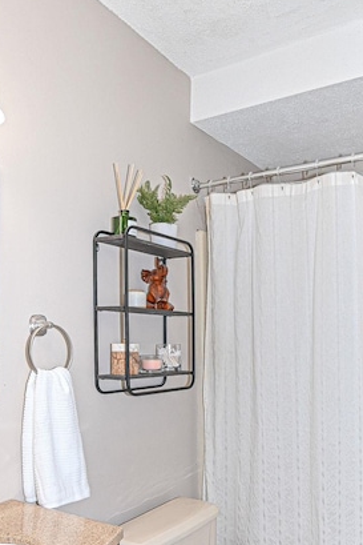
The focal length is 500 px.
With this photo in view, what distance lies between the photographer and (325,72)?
1.95 m

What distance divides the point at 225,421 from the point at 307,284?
0.69m

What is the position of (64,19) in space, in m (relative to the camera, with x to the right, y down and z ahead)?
(-0.36, -0.76, 1.73)

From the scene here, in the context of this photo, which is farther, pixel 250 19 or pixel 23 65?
pixel 250 19

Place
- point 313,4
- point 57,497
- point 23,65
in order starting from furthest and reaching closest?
point 313,4, point 23,65, point 57,497

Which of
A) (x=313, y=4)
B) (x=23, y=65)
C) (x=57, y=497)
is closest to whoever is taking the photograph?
(x=57, y=497)

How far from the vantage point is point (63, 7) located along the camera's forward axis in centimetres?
174

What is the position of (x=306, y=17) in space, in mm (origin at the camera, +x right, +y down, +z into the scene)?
(451, -868, 1929)

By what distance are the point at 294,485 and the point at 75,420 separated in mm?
973

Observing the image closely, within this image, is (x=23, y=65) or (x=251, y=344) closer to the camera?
(x=23, y=65)

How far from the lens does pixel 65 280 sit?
159 cm

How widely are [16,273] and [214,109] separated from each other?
120 centimetres

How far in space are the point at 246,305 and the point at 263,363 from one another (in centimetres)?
25

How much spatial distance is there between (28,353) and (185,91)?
138cm

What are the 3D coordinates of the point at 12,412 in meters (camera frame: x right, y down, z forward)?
(-0.47, 0.40, 1.36)

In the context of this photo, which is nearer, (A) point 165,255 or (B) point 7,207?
(B) point 7,207

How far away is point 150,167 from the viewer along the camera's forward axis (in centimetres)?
203

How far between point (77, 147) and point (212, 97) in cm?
78

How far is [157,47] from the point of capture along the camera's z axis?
83.5 inches

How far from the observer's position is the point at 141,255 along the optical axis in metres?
1.93

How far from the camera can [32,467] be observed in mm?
1338

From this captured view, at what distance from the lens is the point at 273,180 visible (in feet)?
9.00

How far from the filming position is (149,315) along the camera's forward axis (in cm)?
191
